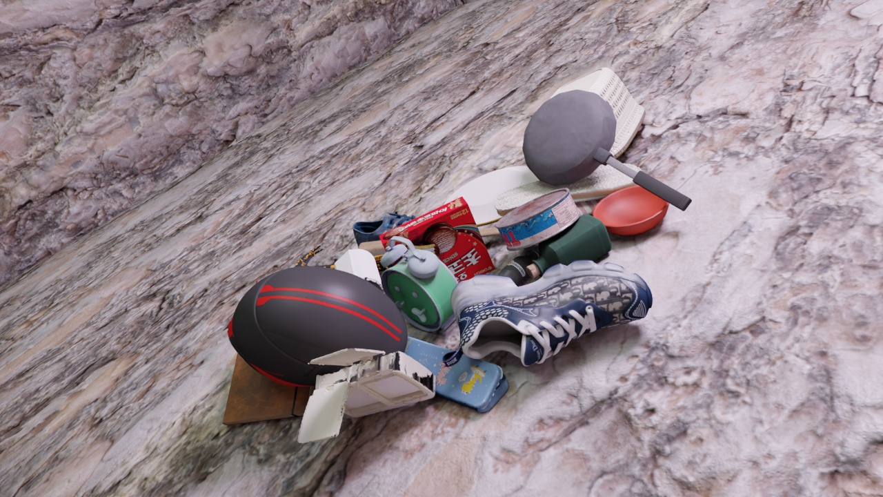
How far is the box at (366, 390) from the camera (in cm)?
80.6
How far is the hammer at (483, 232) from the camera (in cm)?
115.5
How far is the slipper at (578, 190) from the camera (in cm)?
113.2
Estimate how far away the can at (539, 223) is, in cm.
101.2
